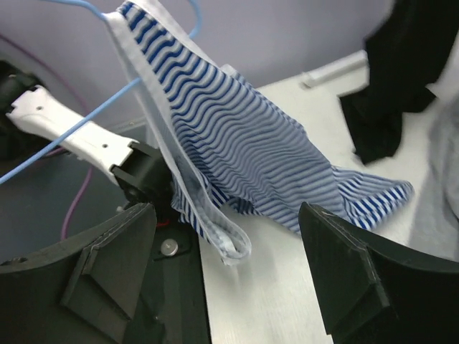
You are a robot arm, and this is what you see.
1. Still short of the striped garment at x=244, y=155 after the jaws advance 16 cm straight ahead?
no
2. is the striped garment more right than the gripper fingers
yes
